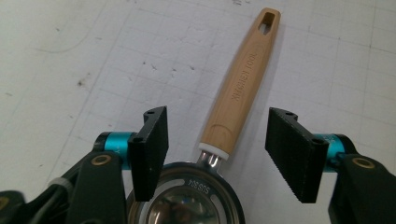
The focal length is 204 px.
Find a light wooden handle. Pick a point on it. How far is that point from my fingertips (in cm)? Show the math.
Where the fingertips would meet: at (215, 125), depth ≈ 11.4 cm
Light wooden handle: at (243, 84), depth ≈ 13.4 cm
Ahead = object depth − fingertip depth = 13.4 − 11.4 = 2.0 cm
Right of the fingertips ≈ 2.0 cm
Down from the fingertips ≈ -2.6 cm
Total distance = √(ahead² + right² + down²) = √(2.0² + 2.0² + (-2.6)²) = 3.8 cm
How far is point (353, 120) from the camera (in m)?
0.14
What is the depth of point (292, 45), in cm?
16.2
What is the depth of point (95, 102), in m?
0.15
